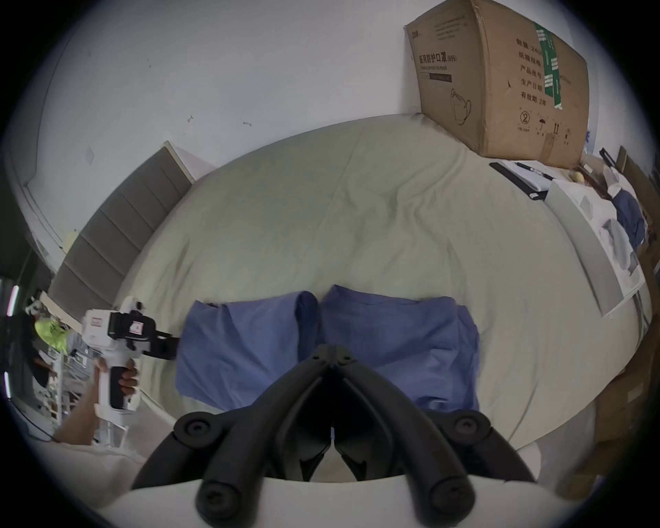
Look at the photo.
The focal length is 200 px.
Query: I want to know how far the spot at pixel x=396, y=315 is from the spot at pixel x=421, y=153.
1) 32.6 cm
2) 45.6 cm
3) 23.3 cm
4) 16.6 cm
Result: 2) 45.6 cm
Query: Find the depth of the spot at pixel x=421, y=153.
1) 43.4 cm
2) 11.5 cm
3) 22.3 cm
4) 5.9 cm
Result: 1) 43.4 cm
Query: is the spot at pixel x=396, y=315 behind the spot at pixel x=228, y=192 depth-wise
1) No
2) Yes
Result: 1) No
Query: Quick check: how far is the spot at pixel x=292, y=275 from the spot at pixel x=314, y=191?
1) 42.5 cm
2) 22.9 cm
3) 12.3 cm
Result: 2) 22.9 cm
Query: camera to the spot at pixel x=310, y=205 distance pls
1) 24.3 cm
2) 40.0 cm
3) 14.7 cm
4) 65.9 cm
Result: 2) 40.0 cm
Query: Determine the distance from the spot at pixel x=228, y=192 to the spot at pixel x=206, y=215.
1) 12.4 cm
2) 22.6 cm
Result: 1) 12.4 cm
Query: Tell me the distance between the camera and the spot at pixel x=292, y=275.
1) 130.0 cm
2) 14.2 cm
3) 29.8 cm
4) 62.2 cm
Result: 3) 29.8 cm
